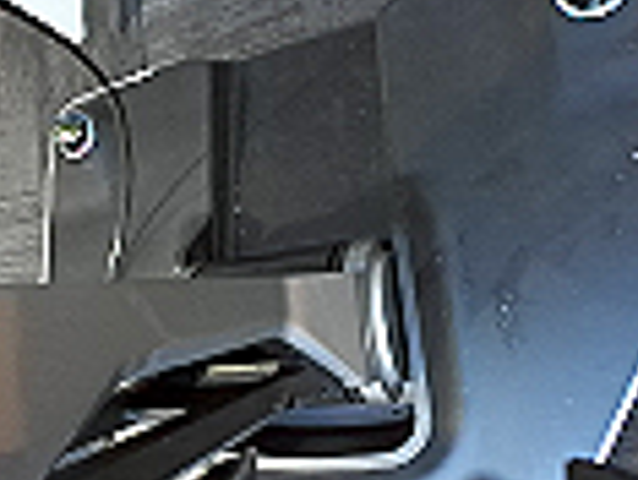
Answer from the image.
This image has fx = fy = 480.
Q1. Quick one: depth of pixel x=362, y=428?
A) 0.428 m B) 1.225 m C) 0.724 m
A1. A

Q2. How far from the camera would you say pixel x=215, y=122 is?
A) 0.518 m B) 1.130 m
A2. A

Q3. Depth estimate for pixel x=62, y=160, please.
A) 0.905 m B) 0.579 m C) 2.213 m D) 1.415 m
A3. B

